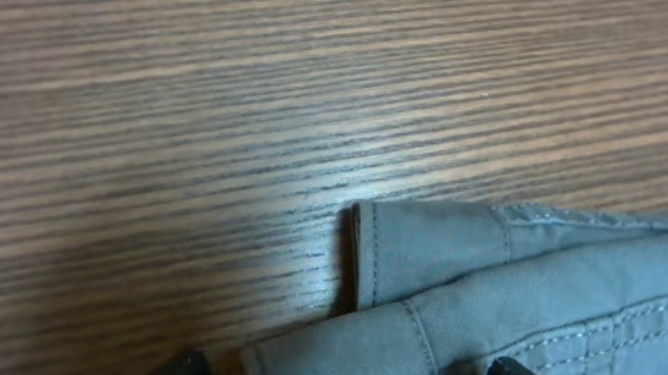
Input: Distance from camera: which is greater, the spot at pixel (142, 25) or the spot at pixel (403, 309)?
Output: the spot at pixel (142, 25)
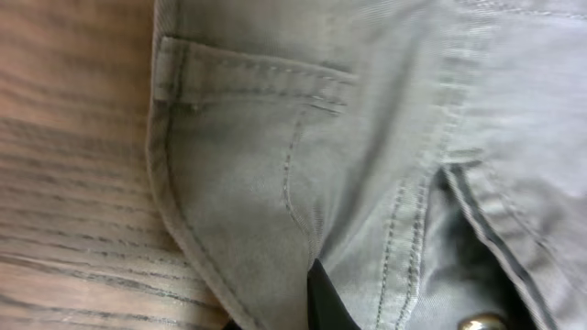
Input: Distance from camera: which is greater, the spot at pixel (77, 74) or the spot at pixel (503, 285)?
Output: the spot at pixel (503, 285)
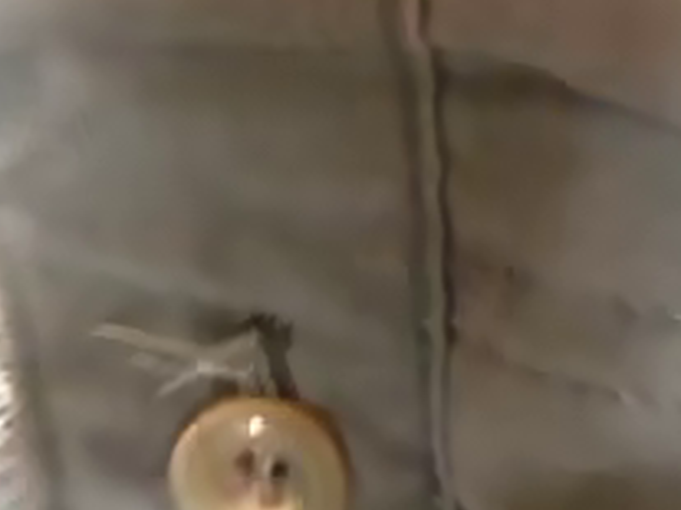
Input: Distance from camera: which is greater, the spot at pixel (8, 327) or the spot at pixel (656, 67)?
Output: the spot at pixel (8, 327)
